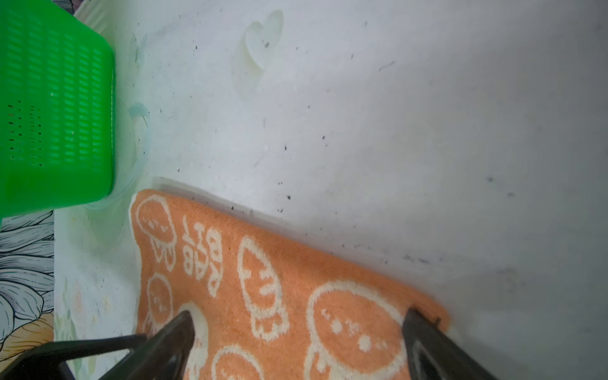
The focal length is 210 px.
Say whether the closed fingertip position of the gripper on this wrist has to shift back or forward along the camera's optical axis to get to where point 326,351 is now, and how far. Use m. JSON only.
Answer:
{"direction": "forward", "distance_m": 0.020}

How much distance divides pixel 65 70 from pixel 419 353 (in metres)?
0.377

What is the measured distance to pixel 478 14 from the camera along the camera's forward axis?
0.274 ft

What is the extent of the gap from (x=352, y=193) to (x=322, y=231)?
0.087 ft

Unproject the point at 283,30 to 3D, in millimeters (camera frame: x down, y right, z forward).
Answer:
(-100, -9, 133)

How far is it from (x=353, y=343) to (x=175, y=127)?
0.705 feet

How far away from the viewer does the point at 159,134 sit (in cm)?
21.6

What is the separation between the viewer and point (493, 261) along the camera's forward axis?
82mm

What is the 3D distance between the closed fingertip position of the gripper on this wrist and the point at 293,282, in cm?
3.0

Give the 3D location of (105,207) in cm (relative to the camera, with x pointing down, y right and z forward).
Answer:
(0.8, -26.8, 29.6)

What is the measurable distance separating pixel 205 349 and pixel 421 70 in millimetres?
225

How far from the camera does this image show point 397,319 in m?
0.096

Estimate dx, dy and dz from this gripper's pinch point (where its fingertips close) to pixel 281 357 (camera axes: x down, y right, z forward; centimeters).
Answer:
(3.9, -0.9, 3.6)

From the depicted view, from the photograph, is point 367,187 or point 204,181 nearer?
point 367,187

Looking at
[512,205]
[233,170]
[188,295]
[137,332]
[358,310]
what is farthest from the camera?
[137,332]

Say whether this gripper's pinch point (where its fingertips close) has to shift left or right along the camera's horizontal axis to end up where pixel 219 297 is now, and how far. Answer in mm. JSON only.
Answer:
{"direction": "left", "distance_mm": 59}

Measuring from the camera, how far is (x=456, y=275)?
0.088m

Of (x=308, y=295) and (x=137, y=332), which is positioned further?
(x=137, y=332)

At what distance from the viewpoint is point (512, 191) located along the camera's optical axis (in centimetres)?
7.9

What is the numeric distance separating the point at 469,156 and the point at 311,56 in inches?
3.71

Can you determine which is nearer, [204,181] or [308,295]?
[308,295]

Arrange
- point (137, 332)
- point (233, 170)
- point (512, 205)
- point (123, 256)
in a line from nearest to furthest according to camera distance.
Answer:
1. point (512, 205)
2. point (233, 170)
3. point (137, 332)
4. point (123, 256)

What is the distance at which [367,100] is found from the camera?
10.6cm

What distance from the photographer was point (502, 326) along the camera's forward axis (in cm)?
8.0

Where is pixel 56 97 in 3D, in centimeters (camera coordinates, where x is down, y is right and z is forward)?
(-10.2, -25.2, 22.2)

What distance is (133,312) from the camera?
0.253 m

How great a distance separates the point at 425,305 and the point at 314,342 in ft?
0.203
